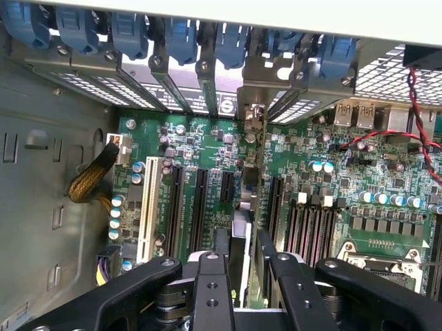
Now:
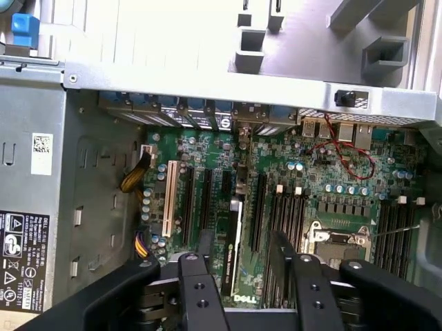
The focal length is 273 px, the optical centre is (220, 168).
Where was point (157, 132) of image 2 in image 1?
[132, 117]
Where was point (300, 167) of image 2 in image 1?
[330, 169]
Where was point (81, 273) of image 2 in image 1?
out of view
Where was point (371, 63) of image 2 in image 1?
hidden
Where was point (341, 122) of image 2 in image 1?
[393, 105]
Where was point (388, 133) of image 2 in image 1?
out of view
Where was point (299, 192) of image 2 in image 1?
[329, 203]
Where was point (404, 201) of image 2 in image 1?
out of view
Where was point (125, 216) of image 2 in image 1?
[82, 234]
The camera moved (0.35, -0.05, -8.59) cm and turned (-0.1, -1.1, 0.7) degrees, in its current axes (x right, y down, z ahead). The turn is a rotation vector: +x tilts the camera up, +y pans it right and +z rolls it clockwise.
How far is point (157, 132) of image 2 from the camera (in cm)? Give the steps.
In image 1: (132, 117)
Lens distortion: small
With the camera's turn undone = (132, 117) rotated by (0.1, 1.1, -0.7) degrees = (137, 118)
Disparity in x = 137 - 157 = -20 px
Pixels from centre = 137 - 220 = -83 px
Depth = (focal length · move right - pixels from centre · move ahead) / disparity = (273 · 0.35 - (-83) · (-8.59)) / (-20) = (95.55 - 712.97) / (-20) = -617.42 / (-20) = 30.9 cm
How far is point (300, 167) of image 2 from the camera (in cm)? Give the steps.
In image 1: (330, 169)
Lens distortion: small
With the camera's turn undone = (330, 169) rotated by (0.1, 1.1, -0.7) degrees = (336, 167)
Disparity in x = 336 - 300 = 36 px
Pixels from centre = 336 - 220 = 116 px
Depth = (focal length · move right - pixels from centre · move ahead) / disparity = (273 · 0.35 - 116 · (-8.59)) / 36 = (95.55 - (-996.44)) / 36 = 1091.99 / 36 = 30.3 cm
